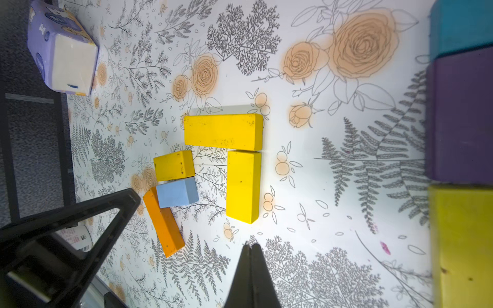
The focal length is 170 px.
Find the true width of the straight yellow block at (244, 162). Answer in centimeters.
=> Roughly 3.2 centimeters.
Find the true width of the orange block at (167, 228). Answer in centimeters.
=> Roughly 3.1 centimeters.
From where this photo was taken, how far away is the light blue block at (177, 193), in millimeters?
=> Roughly 208 millimeters.
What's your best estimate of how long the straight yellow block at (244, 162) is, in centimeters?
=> Roughly 6.1 centimeters.
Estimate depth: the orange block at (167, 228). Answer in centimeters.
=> Its depth is about 22.5 centimeters.
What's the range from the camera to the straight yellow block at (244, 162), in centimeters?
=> I'd say 15.6 centimeters.
